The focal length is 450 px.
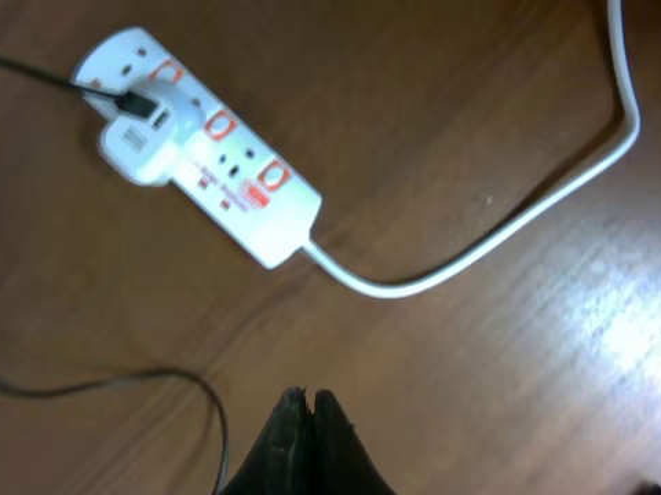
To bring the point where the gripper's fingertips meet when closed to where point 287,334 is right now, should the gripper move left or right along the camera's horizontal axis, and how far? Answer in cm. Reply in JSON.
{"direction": "left", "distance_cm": 3.1}

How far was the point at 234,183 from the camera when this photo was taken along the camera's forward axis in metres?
0.327

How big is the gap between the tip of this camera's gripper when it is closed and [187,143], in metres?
0.254

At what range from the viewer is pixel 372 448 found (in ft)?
1.194

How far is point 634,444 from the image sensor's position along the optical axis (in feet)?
1.194

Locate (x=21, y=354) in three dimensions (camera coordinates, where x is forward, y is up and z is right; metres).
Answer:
(0.362, -0.089, -0.259)

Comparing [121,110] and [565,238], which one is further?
[565,238]

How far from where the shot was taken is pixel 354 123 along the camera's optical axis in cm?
35.0

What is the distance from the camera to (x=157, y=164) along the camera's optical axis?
29.9cm

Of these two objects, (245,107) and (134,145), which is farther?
(245,107)

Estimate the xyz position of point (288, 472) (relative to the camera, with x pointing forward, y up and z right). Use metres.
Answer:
(0.062, -0.031, -0.006)

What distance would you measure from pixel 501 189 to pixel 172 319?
0.923 feet

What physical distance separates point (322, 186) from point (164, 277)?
0.484 ft

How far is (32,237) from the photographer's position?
357 mm

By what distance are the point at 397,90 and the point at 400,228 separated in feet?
0.354

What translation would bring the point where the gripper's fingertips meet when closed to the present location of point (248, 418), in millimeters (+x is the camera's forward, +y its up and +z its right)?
(268, -106, -63)

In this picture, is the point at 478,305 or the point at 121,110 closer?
the point at 121,110

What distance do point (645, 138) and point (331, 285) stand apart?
26.7 cm

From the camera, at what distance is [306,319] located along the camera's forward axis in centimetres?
35.8

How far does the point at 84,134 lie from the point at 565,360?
1.396ft

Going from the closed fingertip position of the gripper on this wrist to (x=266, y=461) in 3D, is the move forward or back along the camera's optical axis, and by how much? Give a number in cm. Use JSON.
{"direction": "back", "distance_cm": 3.3}

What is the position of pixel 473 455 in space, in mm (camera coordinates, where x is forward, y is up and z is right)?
(364, -168, 115)

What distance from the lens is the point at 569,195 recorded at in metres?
0.352

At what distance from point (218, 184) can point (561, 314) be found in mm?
284

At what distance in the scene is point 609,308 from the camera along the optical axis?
1.172 feet
